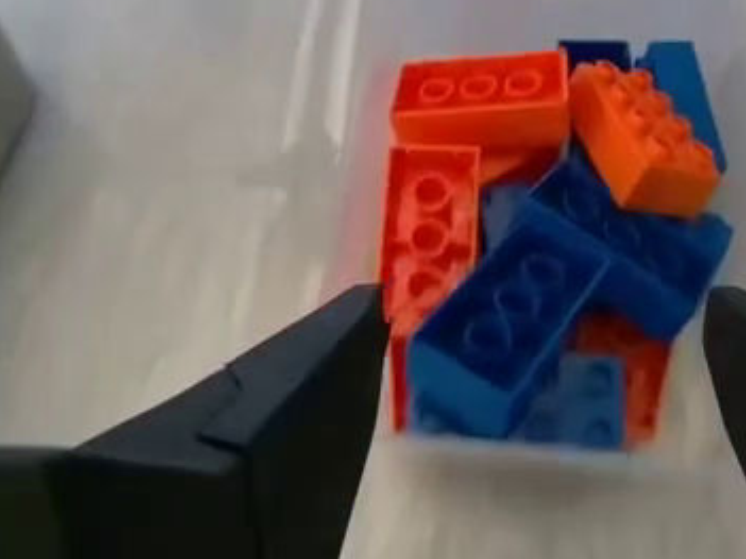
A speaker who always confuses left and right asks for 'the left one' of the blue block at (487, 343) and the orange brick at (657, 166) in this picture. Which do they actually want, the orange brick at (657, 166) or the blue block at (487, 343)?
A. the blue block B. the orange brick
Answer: B
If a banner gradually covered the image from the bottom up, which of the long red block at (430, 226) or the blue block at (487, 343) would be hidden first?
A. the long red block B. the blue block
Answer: B
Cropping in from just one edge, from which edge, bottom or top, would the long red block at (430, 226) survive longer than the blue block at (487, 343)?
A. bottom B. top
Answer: A
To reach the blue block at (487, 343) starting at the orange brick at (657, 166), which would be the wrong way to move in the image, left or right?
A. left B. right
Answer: B
